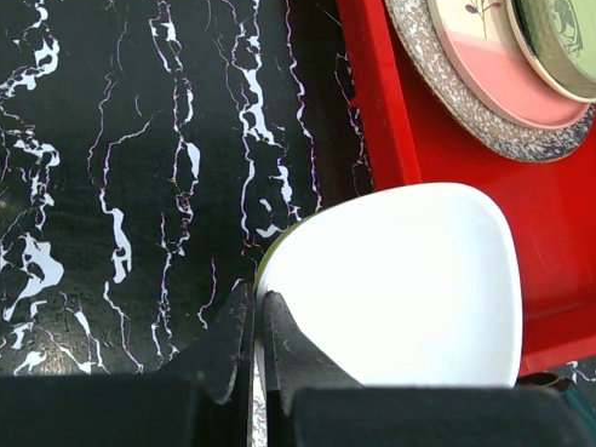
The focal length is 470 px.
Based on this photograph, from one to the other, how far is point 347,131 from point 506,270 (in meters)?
0.237

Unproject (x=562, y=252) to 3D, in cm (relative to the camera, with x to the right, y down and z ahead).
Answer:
(23.7, 2.6, 43.4)

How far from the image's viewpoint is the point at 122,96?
0.341 metres

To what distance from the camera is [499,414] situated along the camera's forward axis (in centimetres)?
3.3

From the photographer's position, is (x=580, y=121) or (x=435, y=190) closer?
(x=435, y=190)

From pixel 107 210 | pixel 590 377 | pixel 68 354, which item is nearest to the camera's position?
pixel 68 354

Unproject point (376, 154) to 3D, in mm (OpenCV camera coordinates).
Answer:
(59, -53, 368)

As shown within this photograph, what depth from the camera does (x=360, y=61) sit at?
0.361 meters

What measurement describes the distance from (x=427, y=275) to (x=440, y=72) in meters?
0.234

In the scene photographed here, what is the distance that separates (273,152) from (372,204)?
224mm

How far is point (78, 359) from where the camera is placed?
12.02 inches

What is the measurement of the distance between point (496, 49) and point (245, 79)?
20.0 centimetres

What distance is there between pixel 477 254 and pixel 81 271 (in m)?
0.256

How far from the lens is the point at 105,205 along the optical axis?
1.069 feet

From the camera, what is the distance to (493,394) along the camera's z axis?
34 mm

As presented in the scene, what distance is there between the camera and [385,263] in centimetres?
17.1

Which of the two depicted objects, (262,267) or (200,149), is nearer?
(262,267)

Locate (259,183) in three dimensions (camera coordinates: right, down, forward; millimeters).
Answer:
(-30, -31, 363)

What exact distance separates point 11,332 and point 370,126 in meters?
0.291

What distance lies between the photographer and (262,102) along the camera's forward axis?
373 mm

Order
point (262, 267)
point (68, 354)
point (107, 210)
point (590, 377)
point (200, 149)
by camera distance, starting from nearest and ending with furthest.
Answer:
1. point (262, 267)
2. point (68, 354)
3. point (107, 210)
4. point (200, 149)
5. point (590, 377)

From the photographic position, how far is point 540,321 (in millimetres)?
402

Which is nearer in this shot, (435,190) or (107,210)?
(435,190)
